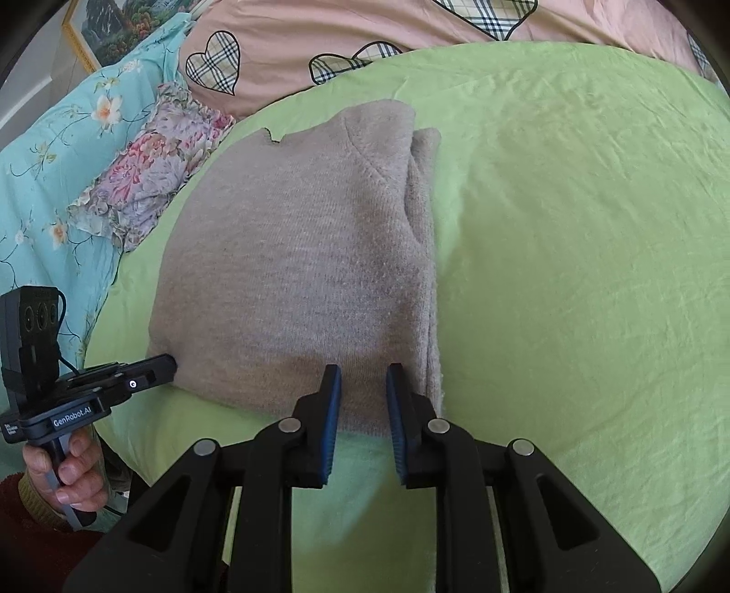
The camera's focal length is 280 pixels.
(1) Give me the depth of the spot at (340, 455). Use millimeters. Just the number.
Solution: 123
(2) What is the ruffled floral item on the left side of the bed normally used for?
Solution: Resting your head on
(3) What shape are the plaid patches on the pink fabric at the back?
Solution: Heart-shaped
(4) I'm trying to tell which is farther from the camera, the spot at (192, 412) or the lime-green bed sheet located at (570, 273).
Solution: spot at (192, 412)
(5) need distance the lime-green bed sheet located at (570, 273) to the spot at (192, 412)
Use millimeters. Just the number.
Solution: 257
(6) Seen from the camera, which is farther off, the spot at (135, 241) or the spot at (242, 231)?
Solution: spot at (135, 241)
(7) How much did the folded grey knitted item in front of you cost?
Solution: Can't tell from the photo
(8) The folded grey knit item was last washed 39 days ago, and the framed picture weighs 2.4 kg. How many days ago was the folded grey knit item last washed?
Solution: 39 days ago
